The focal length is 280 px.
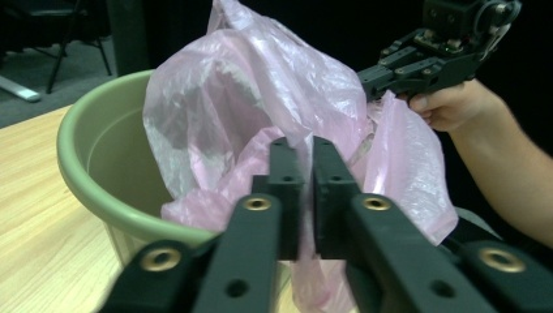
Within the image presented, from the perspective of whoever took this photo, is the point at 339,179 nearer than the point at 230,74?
Yes

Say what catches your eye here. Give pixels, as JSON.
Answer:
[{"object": "bag", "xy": [261, 98]}]

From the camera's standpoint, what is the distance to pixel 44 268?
290mm

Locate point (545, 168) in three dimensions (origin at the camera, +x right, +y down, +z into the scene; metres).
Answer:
(0.337, 0.015, 0.352)

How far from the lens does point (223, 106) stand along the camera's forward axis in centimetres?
17.8

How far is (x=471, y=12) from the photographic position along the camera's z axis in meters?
0.23

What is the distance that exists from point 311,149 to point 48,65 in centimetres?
244.2

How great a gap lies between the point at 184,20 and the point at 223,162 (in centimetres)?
136.8

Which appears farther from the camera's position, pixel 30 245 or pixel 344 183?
pixel 30 245

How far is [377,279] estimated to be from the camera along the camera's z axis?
2.38 inches

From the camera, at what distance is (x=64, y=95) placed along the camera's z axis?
5.455ft

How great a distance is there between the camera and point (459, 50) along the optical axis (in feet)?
0.82

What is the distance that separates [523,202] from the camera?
1.213 feet

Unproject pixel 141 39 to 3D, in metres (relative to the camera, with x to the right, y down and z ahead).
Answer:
(-0.687, -0.595, 1.431)

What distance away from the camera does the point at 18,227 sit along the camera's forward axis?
0.32 m

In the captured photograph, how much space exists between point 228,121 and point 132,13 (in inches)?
58.30

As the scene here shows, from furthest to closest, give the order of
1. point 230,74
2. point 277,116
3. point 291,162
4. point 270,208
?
point 230,74 > point 277,116 > point 291,162 > point 270,208

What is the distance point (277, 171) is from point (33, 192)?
41.4 centimetres
